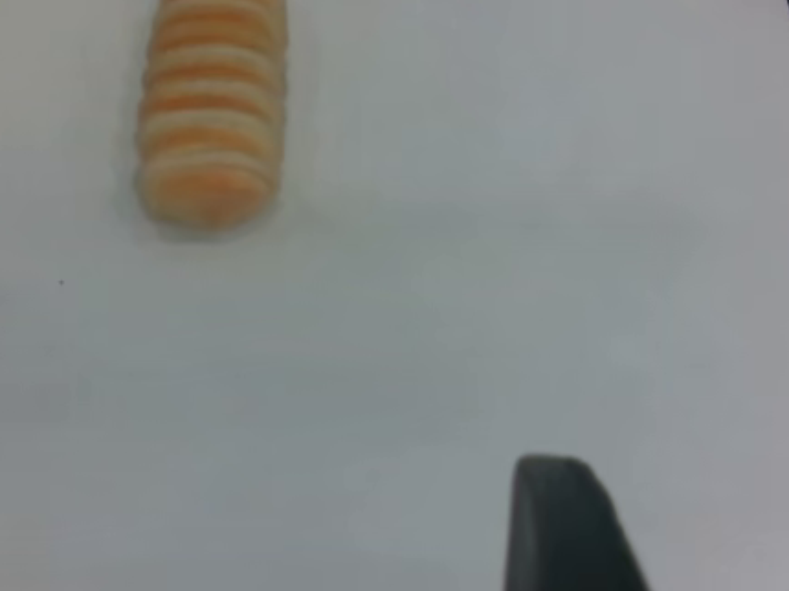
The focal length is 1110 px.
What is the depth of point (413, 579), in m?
0.416
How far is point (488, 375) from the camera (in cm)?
46.0
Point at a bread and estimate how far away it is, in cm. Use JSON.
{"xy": [213, 103], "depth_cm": 47.3}
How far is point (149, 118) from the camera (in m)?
0.478
